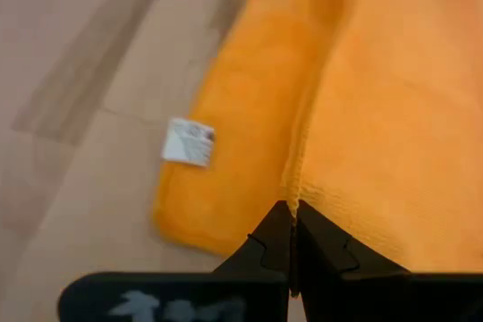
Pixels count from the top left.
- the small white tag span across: 2.1 cm
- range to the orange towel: 17.2 cm
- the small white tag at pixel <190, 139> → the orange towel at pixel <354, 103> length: 9.9 cm
